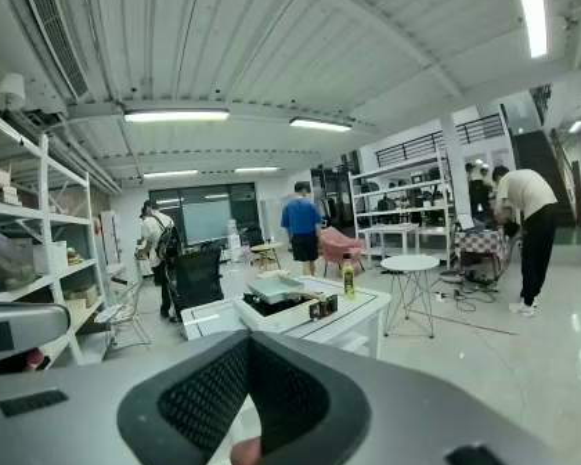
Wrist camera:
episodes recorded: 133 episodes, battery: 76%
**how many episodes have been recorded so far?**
133 episodes

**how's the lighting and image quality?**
bright overhead lights, wide-angle distortion, a bit soft

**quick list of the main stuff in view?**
people, white tables, shelves, chairs, tray, bottle, cables

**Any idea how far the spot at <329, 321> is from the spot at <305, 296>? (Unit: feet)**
Roughly 0.4 ft in a straight line.

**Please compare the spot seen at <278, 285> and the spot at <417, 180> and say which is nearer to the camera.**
The spot seen at <278, 285> is closer.

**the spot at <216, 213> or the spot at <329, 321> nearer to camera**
the spot at <329, 321>

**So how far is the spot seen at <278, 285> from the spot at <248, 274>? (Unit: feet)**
Around 12.7 ft, point to point.

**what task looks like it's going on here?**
It's not clear, but the gripper seems to be held up in a workspace near a white table with a tray and a bottle on it.

